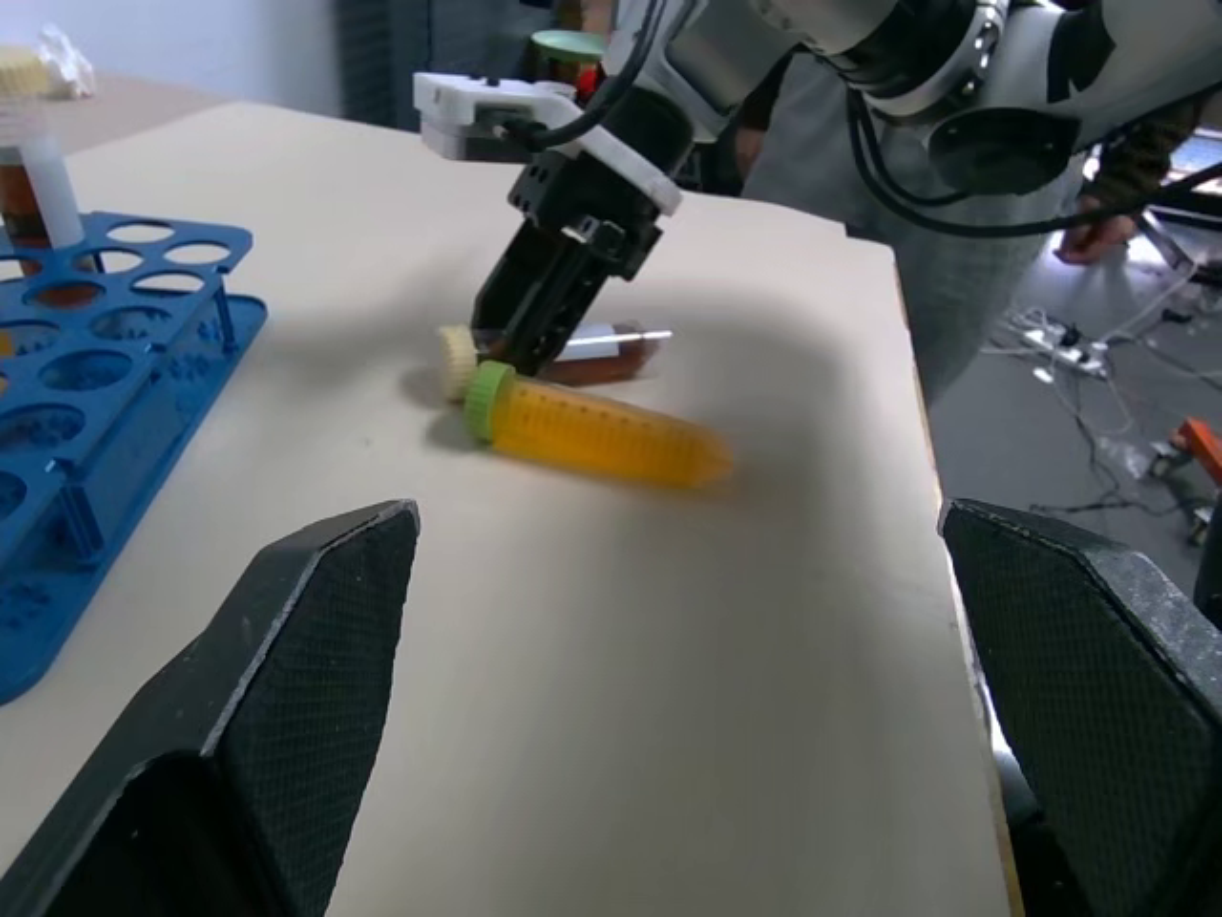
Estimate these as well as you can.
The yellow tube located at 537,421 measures three centimetres across.
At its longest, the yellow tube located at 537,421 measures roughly eleven centimetres.
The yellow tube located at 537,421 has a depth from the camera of thirty-one centimetres.
